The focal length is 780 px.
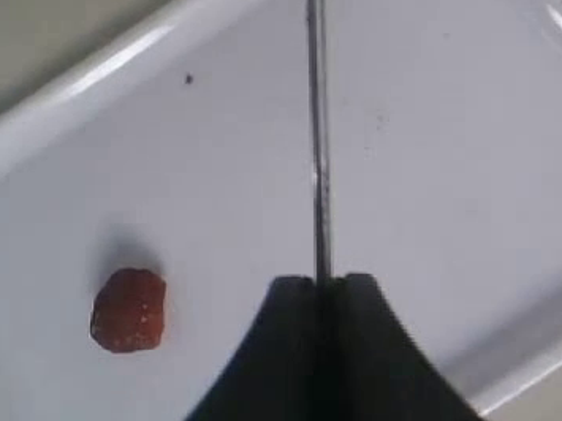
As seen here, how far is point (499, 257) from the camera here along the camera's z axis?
0.849ft

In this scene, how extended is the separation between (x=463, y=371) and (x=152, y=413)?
0.350 ft

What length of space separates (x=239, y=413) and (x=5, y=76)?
0.990 feet

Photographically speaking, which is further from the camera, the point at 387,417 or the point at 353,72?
the point at 353,72

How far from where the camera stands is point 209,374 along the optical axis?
27.8cm

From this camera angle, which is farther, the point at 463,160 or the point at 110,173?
the point at 110,173

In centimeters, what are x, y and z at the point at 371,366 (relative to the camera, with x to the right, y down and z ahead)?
(1.0, 1.7, 9.1)

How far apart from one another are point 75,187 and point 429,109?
14.4 centimetres

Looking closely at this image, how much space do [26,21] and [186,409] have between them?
191 millimetres

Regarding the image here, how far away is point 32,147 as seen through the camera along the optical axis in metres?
0.328

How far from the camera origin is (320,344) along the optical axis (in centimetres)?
10.5

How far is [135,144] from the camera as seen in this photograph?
0.314 meters

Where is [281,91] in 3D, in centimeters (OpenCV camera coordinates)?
(0.0, -4.7, 30.1)

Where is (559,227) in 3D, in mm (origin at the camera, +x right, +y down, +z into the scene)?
(91, 5, 256)

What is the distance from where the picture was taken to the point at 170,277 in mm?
293

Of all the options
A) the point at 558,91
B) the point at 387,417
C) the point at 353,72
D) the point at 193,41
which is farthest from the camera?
the point at 193,41

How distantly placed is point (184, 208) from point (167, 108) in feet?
0.145

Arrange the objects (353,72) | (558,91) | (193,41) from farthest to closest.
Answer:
(193,41) → (353,72) → (558,91)

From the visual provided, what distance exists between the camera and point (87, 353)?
295 millimetres

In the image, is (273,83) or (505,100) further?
(273,83)

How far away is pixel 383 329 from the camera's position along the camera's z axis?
0.099 metres

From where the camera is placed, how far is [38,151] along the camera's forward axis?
0.328m

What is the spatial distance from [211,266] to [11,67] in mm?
140
